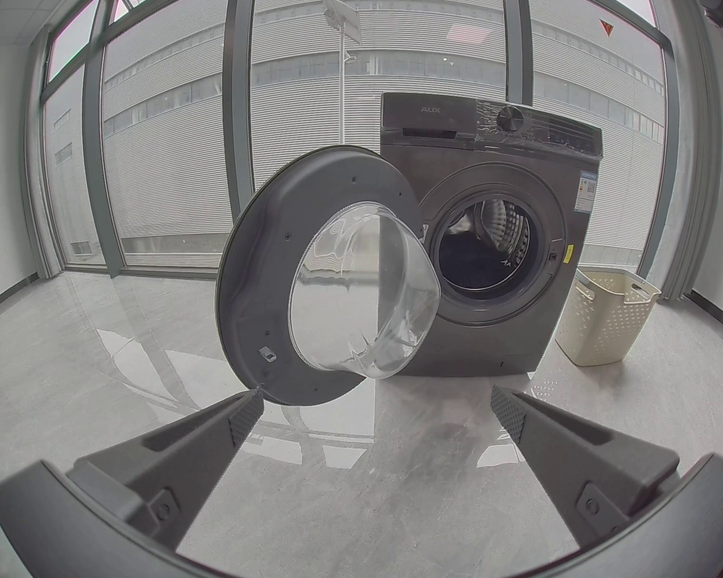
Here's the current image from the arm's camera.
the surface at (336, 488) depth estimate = 49.6 centimetres.
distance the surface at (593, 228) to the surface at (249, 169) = 216.2 centimetres.
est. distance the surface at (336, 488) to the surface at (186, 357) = 77.9 centimetres.
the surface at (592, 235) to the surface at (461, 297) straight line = 139.7 centimetres.
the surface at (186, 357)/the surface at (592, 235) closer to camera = The surface at (186, 357).
